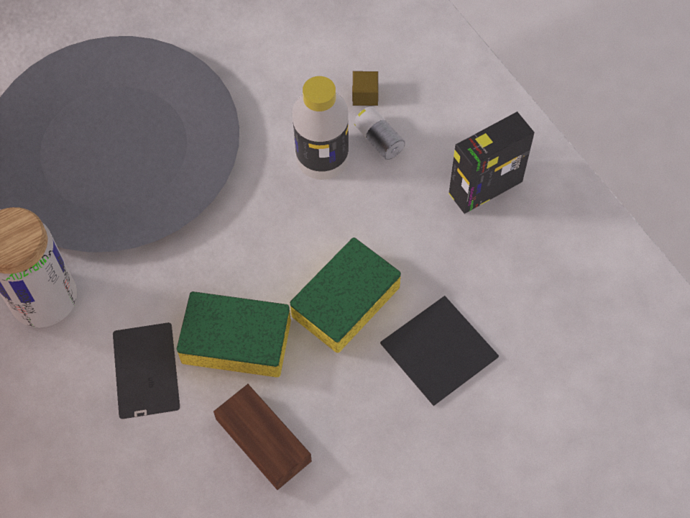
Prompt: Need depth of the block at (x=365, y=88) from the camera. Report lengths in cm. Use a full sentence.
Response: Seen from the camera, the block at (x=365, y=88) lies at a depth of 114.3cm.

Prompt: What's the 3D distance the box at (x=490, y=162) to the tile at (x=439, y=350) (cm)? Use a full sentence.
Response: The vector from the box at (x=490, y=162) to the tile at (x=439, y=350) has a length of 17.6cm.

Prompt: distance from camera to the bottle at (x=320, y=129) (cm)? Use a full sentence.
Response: Along the camera's viewing axis, the bottle at (x=320, y=129) is 105.3cm out.

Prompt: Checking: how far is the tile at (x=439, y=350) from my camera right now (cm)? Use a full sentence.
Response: The distance between the camera and the tile at (x=439, y=350) comes out to 103.6cm.

